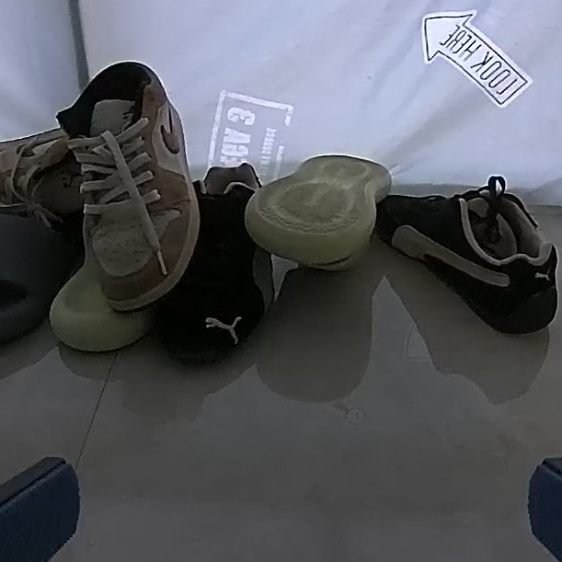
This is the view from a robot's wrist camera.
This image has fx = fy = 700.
If you sort the black sneaker at [481, 241] and the tan laced sneaker at [123, 124] by x ascending, which is at index 0, the tan laced sneaker at [123, 124] or the black sneaker at [481, 241]?
the tan laced sneaker
If this photo were printed on thin paper, held up to a light and viewed from the back, on which side would the tan laced sneaker at [123, 124] be: left or right?
right
Scanning this photo from top to bottom, which of the tan laced sneaker at [123, 124] or the black sneaker at [481, 241] do you reach last?
the black sneaker
Scanning upward from the bottom edge of the image, which of the tan laced sneaker at [123, 124] or the black sneaker at [481, 241] do you hit first?
the black sneaker
